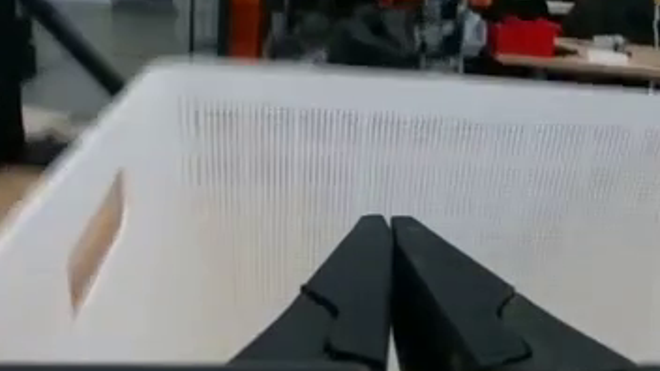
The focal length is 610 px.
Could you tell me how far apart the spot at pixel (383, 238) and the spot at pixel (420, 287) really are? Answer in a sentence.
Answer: A straight line from the spot at pixel (383, 238) to the spot at pixel (420, 287) would be 0.017m long.
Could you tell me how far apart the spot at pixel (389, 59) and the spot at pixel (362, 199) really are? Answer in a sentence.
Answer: A straight line from the spot at pixel (389, 59) to the spot at pixel (362, 199) would be 0.160m long.
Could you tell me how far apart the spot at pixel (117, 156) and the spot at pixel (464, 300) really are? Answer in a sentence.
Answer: A straight line from the spot at pixel (117, 156) to the spot at pixel (464, 300) would be 0.205m long.
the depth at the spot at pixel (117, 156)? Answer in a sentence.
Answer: The distance between the lens and the spot at pixel (117, 156) is 0.247m.
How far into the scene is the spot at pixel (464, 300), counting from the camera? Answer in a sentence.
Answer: The spot at pixel (464, 300) lies at roughly 0.072m from the camera.
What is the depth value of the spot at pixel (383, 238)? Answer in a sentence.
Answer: The spot at pixel (383, 238) lies at roughly 0.093m from the camera.
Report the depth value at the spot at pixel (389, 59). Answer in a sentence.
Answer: The distance from the camera to the spot at pixel (389, 59) is 0.494m.
